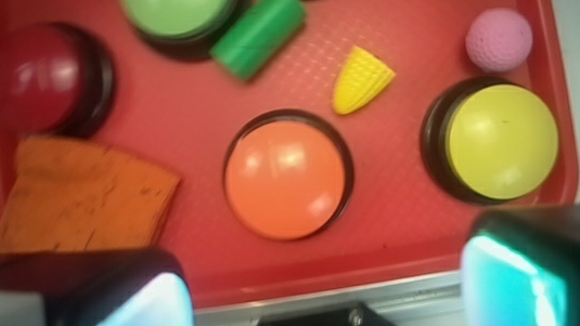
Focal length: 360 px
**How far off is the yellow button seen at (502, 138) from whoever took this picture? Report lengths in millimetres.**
about 211 mm

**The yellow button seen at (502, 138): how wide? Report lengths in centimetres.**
about 6.8 cm

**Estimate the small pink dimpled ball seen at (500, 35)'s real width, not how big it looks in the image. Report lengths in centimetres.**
about 3.9 cm

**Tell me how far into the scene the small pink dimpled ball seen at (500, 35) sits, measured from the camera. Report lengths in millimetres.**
about 213 mm

